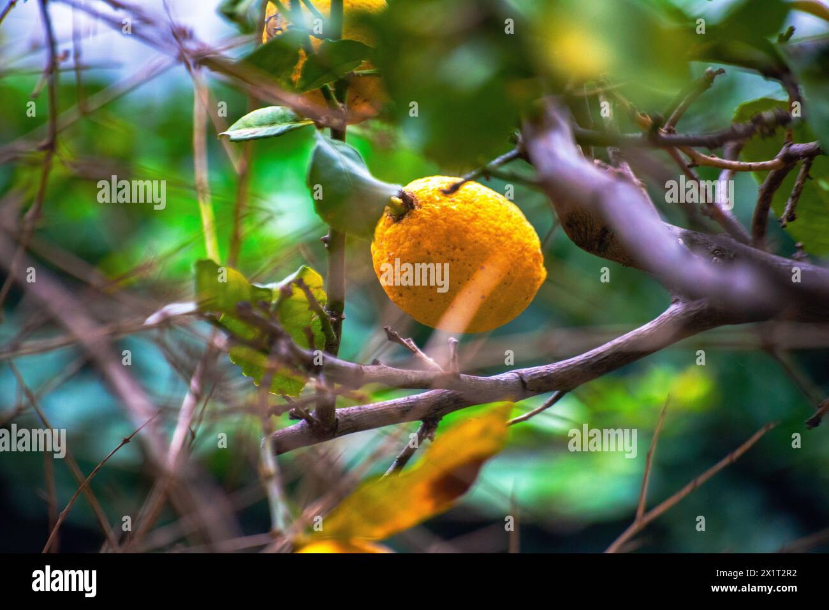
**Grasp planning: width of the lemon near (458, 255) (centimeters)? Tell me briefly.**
It measures about 6.9 cm.

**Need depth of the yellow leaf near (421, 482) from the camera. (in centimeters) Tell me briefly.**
Depth: 36.1 cm.

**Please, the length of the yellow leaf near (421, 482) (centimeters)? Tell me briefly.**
Approximately 8.1 cm.

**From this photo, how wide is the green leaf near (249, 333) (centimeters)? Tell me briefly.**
Best guess: 5.3 cm.

